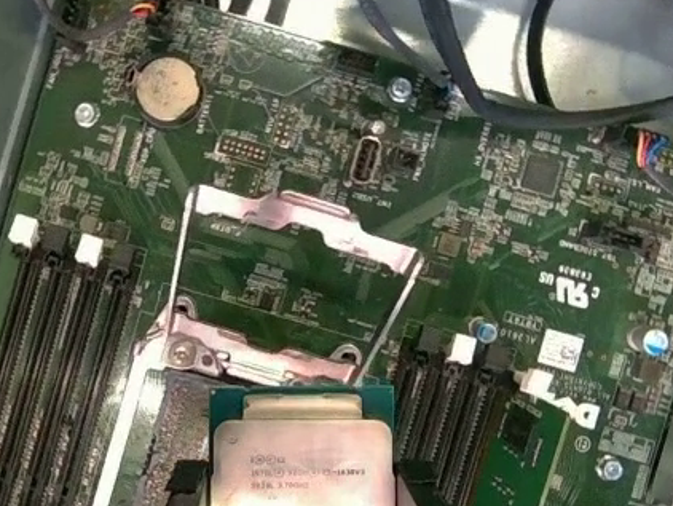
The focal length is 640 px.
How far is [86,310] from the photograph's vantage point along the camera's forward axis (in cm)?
19.5

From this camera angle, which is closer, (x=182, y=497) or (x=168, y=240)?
(x=182, y=497)

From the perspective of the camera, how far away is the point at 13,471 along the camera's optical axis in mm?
193

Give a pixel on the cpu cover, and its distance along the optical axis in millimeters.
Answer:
(316, 213), 202 millimeters

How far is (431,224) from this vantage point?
0.209m

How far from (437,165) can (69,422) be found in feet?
0.475

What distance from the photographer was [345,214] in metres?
0.203

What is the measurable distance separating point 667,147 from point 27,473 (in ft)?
0.763

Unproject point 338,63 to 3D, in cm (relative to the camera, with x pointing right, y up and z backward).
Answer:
(0.1, 6.0, -20.0)

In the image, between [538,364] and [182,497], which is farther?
[538,364]

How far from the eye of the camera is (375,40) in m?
0.218

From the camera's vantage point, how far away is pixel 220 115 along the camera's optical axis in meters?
0.200

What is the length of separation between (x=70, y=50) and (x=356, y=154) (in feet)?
0.320

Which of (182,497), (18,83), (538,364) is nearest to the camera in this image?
(182,497)

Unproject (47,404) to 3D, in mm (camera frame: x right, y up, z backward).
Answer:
(-93, -49, -195)

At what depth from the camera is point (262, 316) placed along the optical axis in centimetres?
20.3

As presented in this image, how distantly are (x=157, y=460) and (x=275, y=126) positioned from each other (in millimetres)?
113

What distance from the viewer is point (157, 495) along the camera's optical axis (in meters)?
0.198
